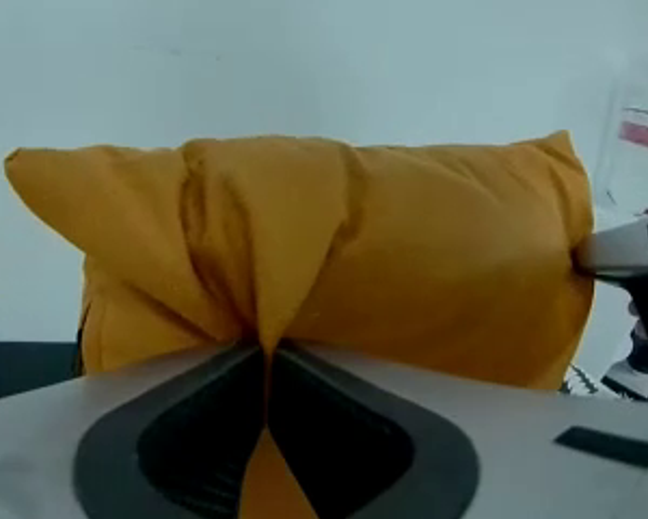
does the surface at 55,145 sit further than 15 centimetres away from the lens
Yep.
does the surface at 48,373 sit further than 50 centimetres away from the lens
Nope.
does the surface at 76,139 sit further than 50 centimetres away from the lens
Nope.
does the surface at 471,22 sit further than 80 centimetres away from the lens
Nope.
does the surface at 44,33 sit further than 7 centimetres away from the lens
Yep.
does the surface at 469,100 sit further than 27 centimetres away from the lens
Yep.
